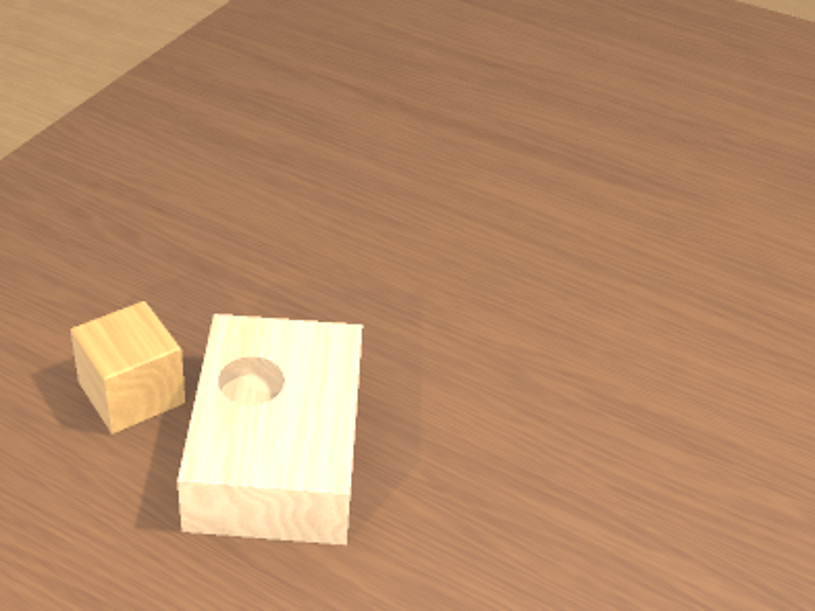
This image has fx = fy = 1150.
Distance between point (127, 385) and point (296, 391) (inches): 3.9
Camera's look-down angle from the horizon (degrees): 42
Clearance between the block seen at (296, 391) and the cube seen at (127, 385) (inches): 0.5
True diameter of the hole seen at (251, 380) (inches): 1.5
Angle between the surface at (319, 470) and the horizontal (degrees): 0
